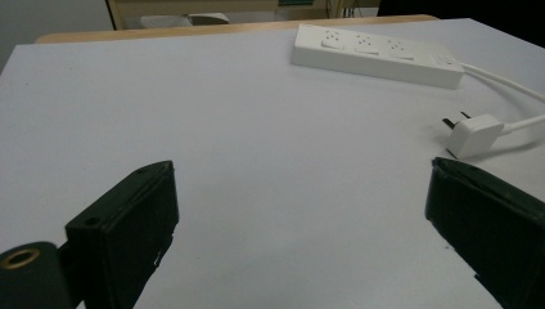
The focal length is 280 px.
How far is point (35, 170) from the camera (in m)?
0.197
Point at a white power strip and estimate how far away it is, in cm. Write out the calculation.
Position in the image: (329, 48)
Endpoints: (295, 43), (463, 69)
Size in pixels = sqrt((463 - 295)**2 + (69 - 43)**2) = 170 px
True size ~ 21.0 cm
Distance = focal length * true size / size in pixels = 280 * 21.0 / 170 = 34.6 cm
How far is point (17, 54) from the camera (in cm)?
31.7
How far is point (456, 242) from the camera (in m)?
0.079
